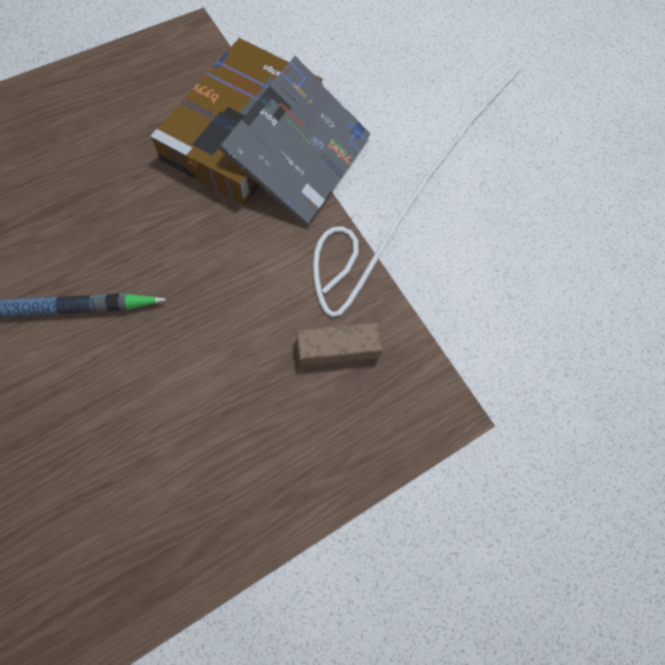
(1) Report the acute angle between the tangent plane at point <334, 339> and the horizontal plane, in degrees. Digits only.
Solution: 0
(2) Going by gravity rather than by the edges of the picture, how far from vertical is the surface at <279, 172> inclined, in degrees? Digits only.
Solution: 61
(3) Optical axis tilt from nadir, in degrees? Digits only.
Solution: 20
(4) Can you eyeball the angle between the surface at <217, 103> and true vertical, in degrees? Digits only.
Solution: 90
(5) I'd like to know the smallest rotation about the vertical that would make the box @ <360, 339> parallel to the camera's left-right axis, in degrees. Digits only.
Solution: 7
